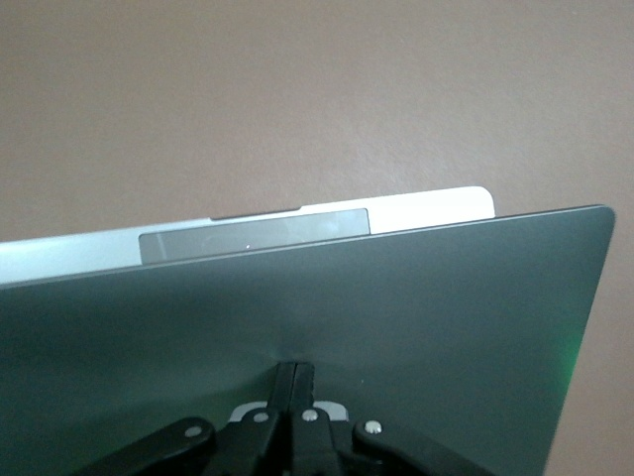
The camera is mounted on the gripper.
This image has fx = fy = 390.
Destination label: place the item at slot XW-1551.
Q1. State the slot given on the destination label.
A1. Slot XW-1551

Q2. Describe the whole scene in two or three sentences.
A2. A silver laptop appears to lie open on a plain brownish surface, with its palm rest and trackpad showing past the edge of a dark grey panel that looks like its screen lid. The dark panel fills much of the lower part of the view. Black gripper parts with silver screws reach in from the bottom edge.

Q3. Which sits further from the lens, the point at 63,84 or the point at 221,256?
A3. Of the point at 221,256 and the point at 63,84, the one with the larger depth is the point at 63,84.

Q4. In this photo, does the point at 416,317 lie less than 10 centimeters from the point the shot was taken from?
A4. no

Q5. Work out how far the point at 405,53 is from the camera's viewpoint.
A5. Looking through the camera, the point at 405,53 is about 25.1 centimeters away.

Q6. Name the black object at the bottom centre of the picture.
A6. It is a black gripper with silver screws.

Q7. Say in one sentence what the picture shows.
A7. It shows what looks like an open laptop on a plain brown surface, seen from behind its dark lid, with a black gripper in the foreground.

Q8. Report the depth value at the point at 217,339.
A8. Seen from the camera, the point at 217,339 lies at a depth of 16.3 centimeters.

